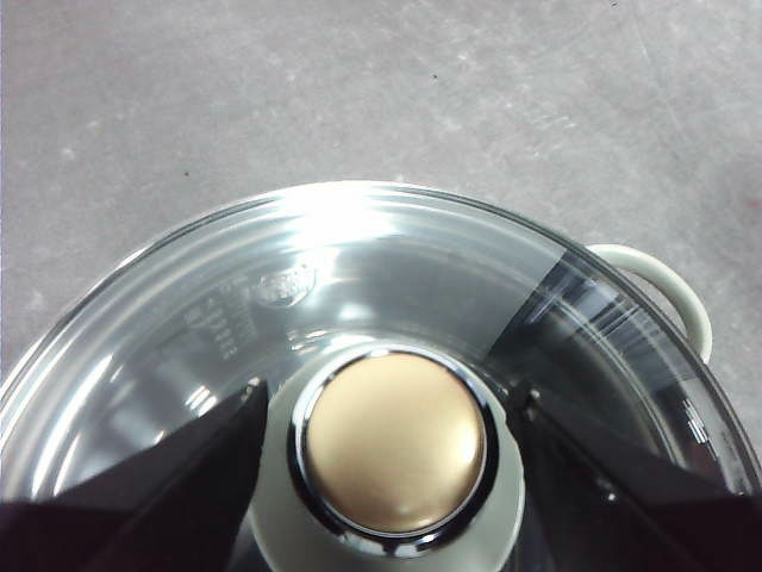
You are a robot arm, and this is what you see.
**Question:** Where's the knob relative to you, gripper frame, all three ways in centimetres?
**Answer:** right by 0.1, down by 0.0 and back by 1.9

